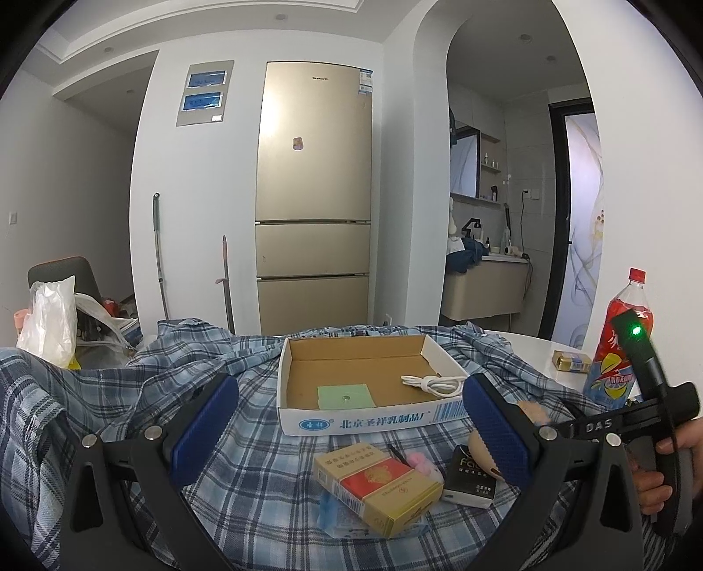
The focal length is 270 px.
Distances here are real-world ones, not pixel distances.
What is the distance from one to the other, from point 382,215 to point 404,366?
1449 mm

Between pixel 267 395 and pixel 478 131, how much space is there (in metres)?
2.325

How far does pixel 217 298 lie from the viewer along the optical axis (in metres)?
1.584

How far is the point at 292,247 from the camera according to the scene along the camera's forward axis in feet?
3.796

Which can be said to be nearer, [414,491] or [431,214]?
[414,491]

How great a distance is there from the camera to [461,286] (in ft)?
5.033

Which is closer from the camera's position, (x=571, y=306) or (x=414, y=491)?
(x=414, y=491)

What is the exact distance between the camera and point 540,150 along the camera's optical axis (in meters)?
1.551

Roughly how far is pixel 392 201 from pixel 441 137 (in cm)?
50.5

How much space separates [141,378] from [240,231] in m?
1.409

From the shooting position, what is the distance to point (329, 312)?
1281mm

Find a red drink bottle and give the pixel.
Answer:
(617,343)

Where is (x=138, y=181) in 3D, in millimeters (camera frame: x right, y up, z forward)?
(-1385, 745, 1225)

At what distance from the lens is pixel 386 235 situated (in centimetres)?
167.2

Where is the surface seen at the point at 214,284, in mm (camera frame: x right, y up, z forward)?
(-867, 72, 1558)

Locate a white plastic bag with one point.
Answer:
(48, 325)

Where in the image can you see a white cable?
[433,384]

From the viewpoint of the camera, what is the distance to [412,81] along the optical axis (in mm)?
1153

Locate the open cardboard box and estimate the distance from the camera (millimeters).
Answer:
[365,415], 263 millimeters

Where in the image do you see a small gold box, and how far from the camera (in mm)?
[571,361], 374 mm

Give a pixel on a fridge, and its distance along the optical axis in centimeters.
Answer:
[314,198], 112.5 centimeters

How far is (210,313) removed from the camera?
159.3 cm

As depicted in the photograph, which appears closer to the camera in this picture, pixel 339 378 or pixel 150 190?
pixel 339 378
